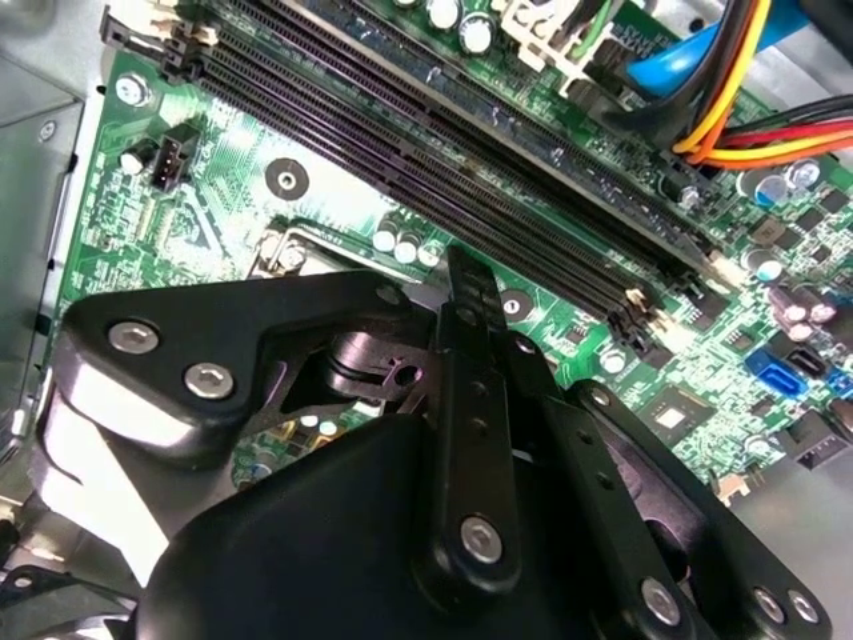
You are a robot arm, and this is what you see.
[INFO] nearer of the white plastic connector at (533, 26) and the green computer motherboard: The white plastic connector.
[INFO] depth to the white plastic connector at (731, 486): 0.191 m.
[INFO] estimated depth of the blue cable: 0.100 m.
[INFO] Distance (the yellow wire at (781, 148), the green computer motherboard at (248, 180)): 0.124 m.
